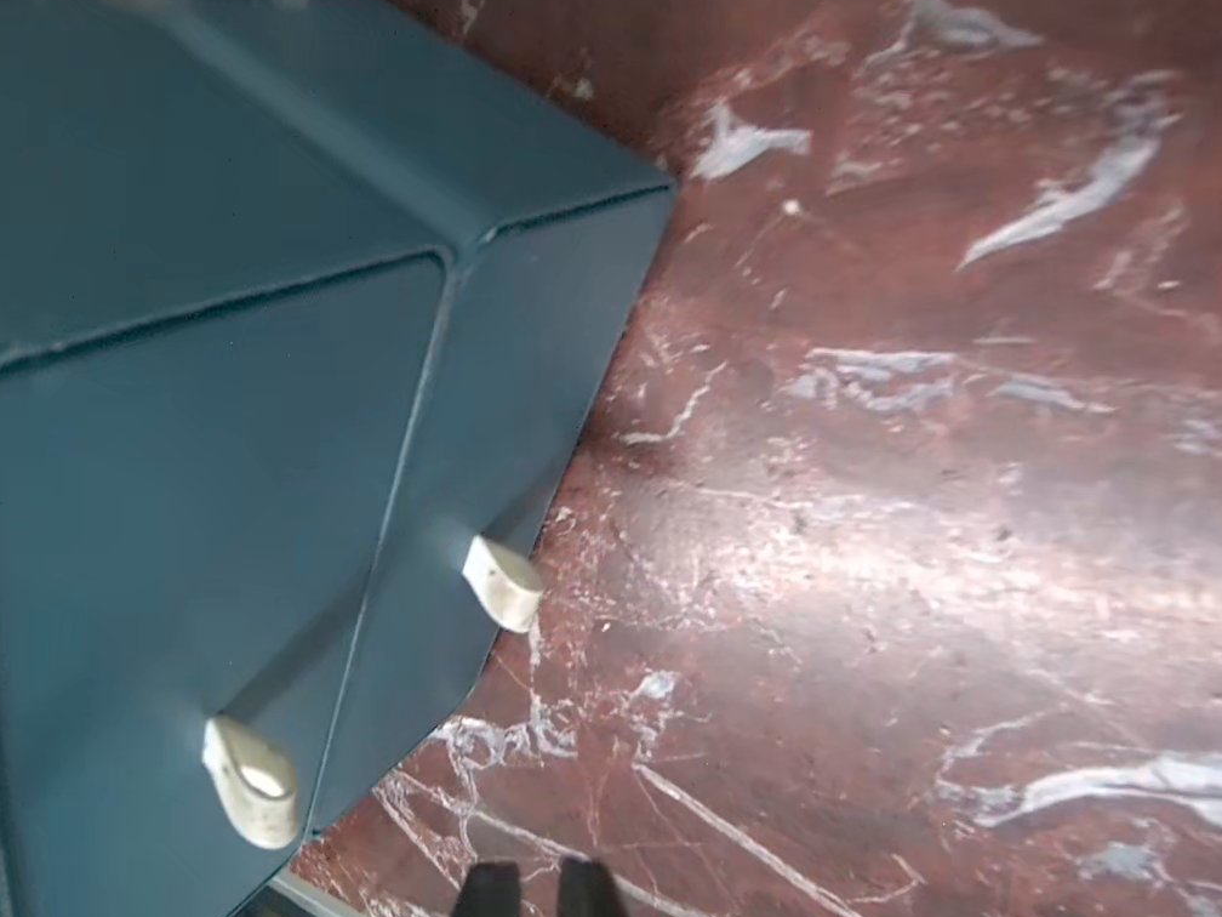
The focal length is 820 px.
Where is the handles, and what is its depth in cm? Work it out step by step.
Pixel: (251, 772)
Edge pixels: (227, 717), (284, 848)
Apparent span = sqrt((284 - 227)^2 + (848 - 717)^2) = 143 px
True span: about 2.5 cm
Depth = focal length * true span / apparent span = 820 * 2.5 / 143 = 14.3 cm
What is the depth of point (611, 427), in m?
0.220
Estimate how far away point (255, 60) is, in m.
0.148
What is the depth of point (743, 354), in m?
0.190
